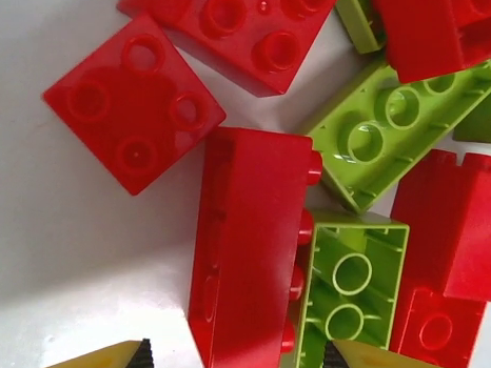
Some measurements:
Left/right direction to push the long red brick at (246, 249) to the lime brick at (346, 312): right.
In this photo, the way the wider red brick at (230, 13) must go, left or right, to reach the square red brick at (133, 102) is left.
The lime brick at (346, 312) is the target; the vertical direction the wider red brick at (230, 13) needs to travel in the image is down.
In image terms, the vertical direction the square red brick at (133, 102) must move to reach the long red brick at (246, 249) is down.
